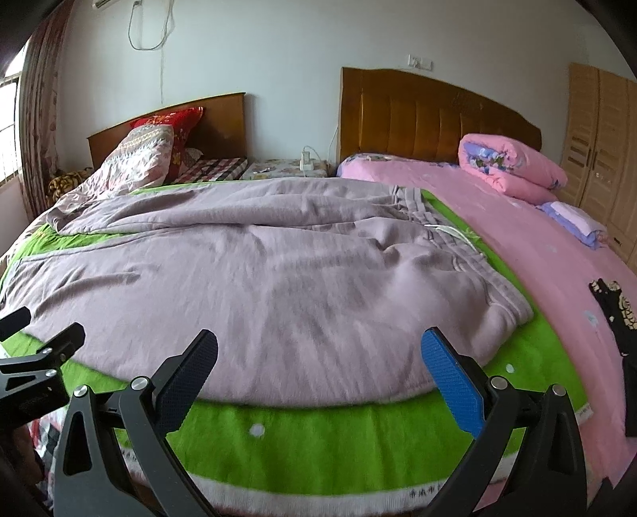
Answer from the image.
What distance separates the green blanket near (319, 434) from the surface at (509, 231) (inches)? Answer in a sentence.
The direct distance between the green blanket near (319, 434) and the surface at (509, 231) works out to 31.2 inches.
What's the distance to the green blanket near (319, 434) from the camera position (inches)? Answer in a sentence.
The camera's distance to the green blanket near (319, 434) comes out to 5.0 inches.
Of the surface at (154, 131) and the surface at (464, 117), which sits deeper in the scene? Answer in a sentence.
Looking at the surface at (154, 131) and the surface at (464, 117), the one further back is the surface at (464, 117).
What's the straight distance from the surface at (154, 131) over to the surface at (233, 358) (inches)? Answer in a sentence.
As the crow flies, the surface at (154, 131) to the surface at (233, 358) is 58.4 inches.
